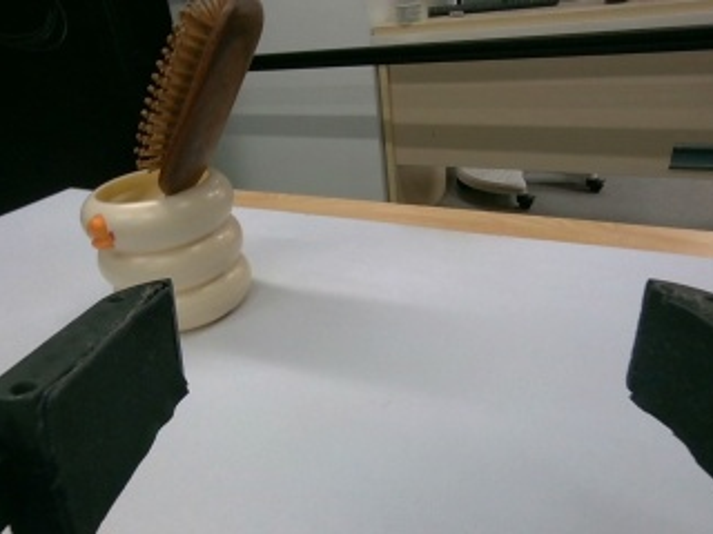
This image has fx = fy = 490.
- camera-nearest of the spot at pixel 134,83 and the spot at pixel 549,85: the spot at pixel 549,85
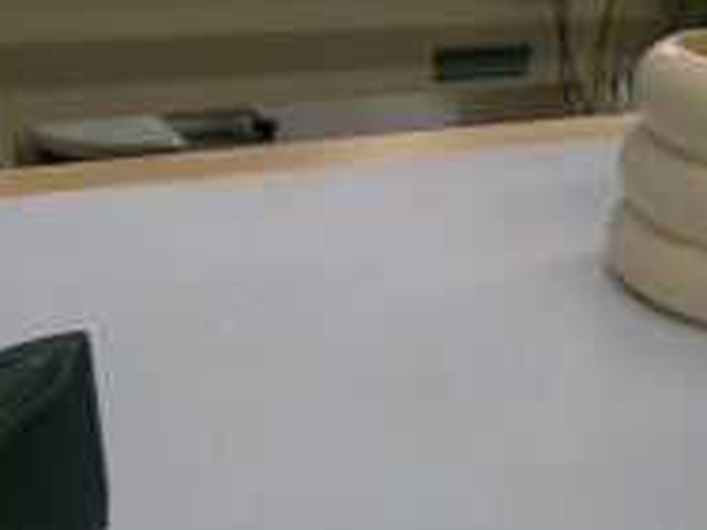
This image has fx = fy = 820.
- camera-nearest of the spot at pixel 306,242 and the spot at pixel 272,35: the spot at pixel 306,242
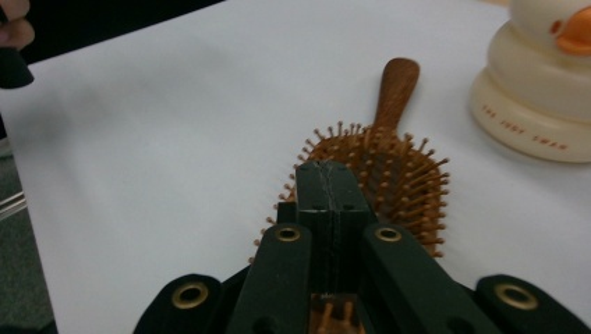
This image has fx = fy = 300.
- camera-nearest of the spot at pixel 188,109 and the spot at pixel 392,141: the spot at pixel 392,141
